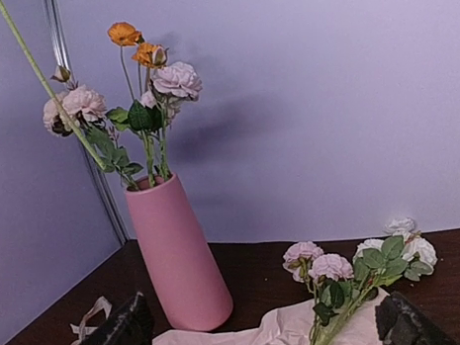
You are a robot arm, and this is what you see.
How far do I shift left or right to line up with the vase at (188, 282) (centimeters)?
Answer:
11.2 centimeters to the left.
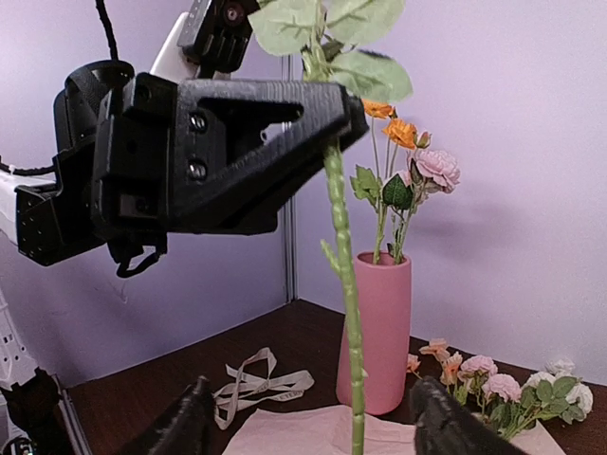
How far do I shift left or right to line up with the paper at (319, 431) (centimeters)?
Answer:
1.4 centimeters to the right.
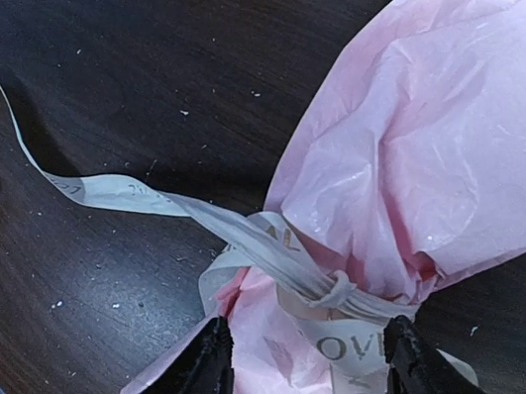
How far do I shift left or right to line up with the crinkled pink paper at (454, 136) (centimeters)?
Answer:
5.1 centimeters to the right.
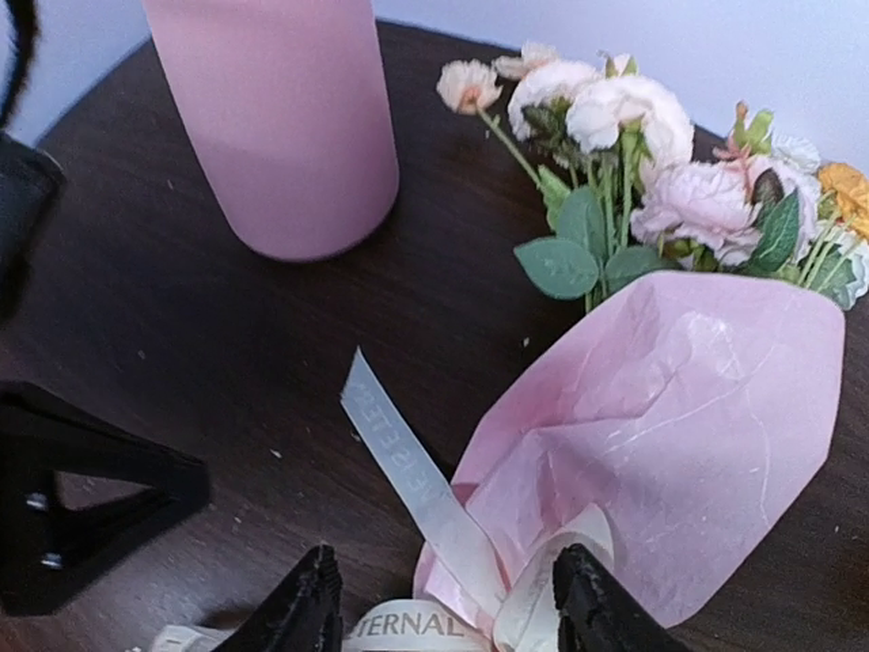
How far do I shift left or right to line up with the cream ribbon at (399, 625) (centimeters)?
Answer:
1.9 centimeters to the left.
